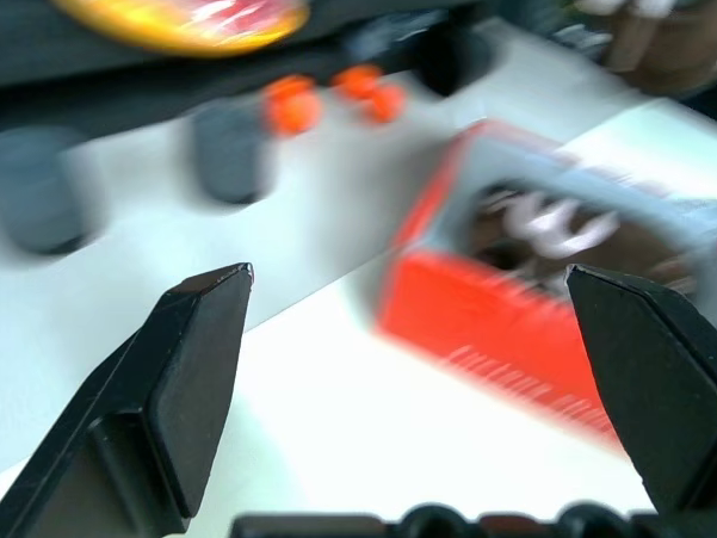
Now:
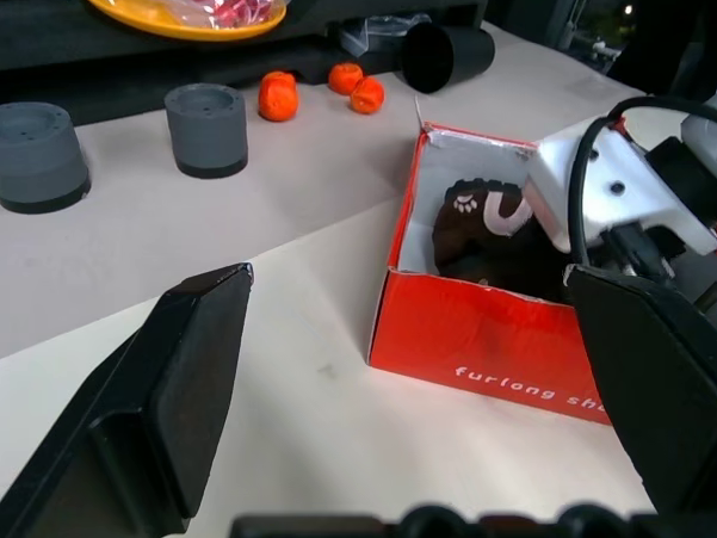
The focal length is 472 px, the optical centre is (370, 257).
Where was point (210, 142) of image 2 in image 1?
[236, 168]
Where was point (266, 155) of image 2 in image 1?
[291, 175]
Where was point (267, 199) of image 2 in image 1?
[302, 230]
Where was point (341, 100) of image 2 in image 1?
[360, 104]
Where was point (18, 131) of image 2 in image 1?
[19, 167]
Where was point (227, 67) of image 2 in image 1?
[237, 73]
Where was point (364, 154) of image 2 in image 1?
[394, 171]
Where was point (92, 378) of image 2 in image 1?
on the gripper
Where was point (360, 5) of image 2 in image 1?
[378, 2]
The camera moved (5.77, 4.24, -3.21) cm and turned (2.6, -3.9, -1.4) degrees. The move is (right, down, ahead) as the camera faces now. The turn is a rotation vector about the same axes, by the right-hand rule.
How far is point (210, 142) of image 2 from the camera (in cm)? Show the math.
In image 1: (236, 168)
Lens distortion: small
Corrected for the turn = (236, 168) rotated by (-2.6, 3.9, 1.4) degrees = (273, 189)
Disparity in x = 273 - 210 = 63 px
Pixels from centre = 273 - 370 = -97 px
Depth = (focal length · move right - pixels from centre · move ahead) / disparity = (472 · 5.77 - (-97) · (-3.21)) / 63 = (2723.44 - 311.37) / 63 = 2412.07 / 63 = 38.3 cm
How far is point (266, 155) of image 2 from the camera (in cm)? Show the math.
In image 1: (291, 175)
Lens distortion: small
Corrected for the turn = (291, 175) rotated by (-2.6, 3.9, 1.4) degrees = (326, 196)
Disparity in x = 326 - 266 = 60 px
Pixels from centre = 326 - 370 = -44 px
Depth = (focal length · move right - pixels from centre · move ahead) / disparity = (472 · 5.77 - (-44) · (-3.21)) / 60 = (2723.44 - 141.24) / 60 = 2582.2 / 60 = 43.0 cm
